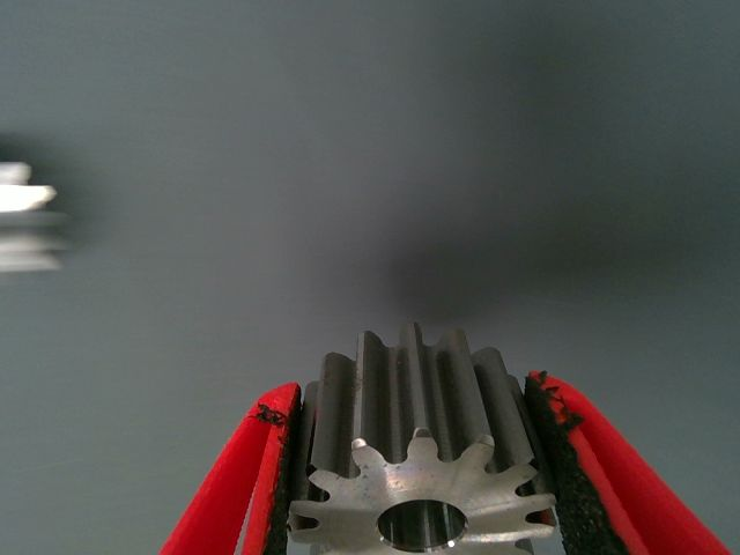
Work out how far the larger gear near (x=416, y=464) is from the camera's viewpoint. I need it in mm. No need to be exact. Number only.
=> 74
Work out how far point (x=254, y=339) is from the camera's viewpoint. I need it in mm. No need to be exact. Number only.
=> 166
Work out how far point (x=69, y=201) is from the camera's viewpoint. I need it in mm. No need to be exact. Number only.
=> 140
Work out how far point (x=720, y=137) is from the camera's viewpoint. I need it in mm. No need to be exact. Number only.
=> 152
Work out how far point (x=564, y=398) is from the camera's viewpoint. I need it in mm. No need to be exact. Number only.
=> 80
Work out how far point (x=132, y=436) is from the camera's viewpoint. I need it in mm. No need to be exact. Number only.
=> 180
Can you tell how far point (x=315, y=226) is from the camera? I need it in mm. No need to be exact. Number only.
=> 152
